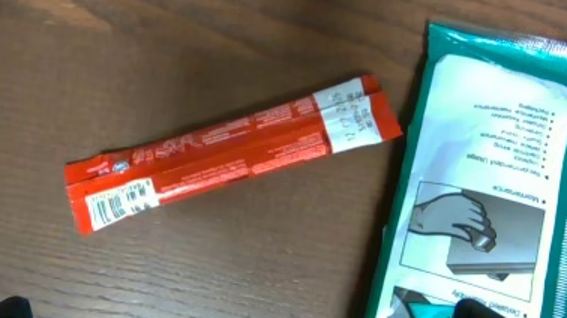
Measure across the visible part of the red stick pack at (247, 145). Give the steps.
Actual size ~ 15.7 cm
Opposite edges: (71, 201), (387, 102)
Size in pixels = sqrt((387 - 71)**2 + (201 - 102)**2) = 331 px
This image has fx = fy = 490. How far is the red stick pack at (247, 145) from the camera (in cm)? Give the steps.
Distance from the camera = focal length * actual size / size in pixels = 490 * 15.7 / 331 = 23.2 cm
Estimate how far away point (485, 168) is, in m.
0.208
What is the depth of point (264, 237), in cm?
23.3
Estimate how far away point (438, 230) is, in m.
0.205
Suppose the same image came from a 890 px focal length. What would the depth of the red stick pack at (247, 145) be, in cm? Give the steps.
Distance from the camera = focal length * actual size / size in pixels = 890 * 15.7 / 331 = 42.2 cm
